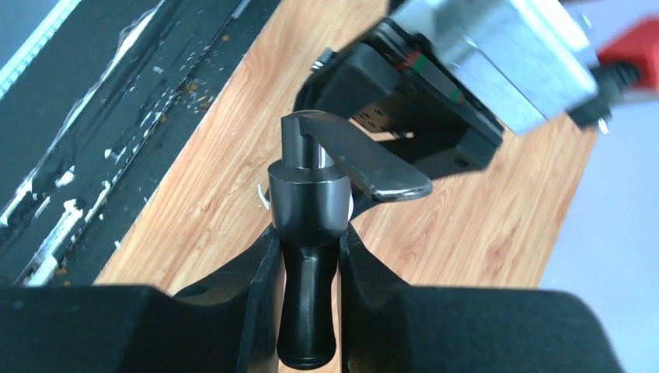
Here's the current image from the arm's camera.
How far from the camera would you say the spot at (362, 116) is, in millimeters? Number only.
219
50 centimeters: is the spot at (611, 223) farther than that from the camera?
Yes.
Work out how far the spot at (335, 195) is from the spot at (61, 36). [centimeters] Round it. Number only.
37
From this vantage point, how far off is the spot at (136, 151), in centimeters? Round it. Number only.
36
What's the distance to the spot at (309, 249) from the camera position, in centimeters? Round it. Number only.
12
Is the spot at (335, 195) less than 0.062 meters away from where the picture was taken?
No.
